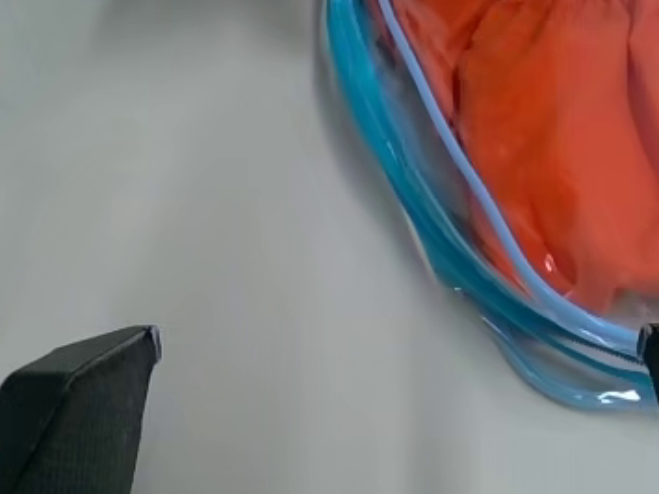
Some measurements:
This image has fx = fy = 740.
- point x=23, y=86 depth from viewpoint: 11.7 inches.
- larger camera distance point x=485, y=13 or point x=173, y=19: Point x=173, y=19.
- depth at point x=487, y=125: 9.2 inches.
